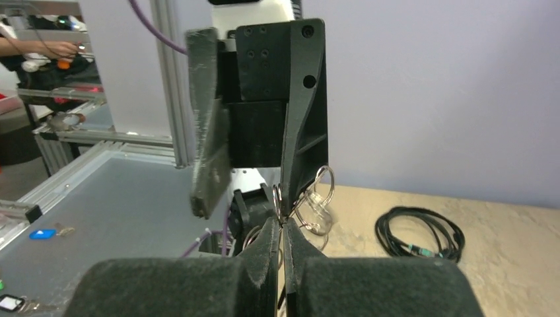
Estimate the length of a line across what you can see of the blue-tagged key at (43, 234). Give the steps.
Actual size ≈ 4.8 cm
Edges: (30, 234), (55, 234)
Apparent size = 55 − 30 = 25 px
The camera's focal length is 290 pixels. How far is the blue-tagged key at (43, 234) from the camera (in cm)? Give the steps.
Depth = focal length × actual size / apparent size = 290 × 4.8 / 25 = 55.7 cm
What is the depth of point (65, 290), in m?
0.466
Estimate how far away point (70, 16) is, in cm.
94.4
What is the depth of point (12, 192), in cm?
185.9
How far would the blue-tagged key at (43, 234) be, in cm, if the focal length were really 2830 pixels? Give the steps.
Depth = focal length × actual size / apparent size = 2830 × 4.8 / 25 = 543.4 cm
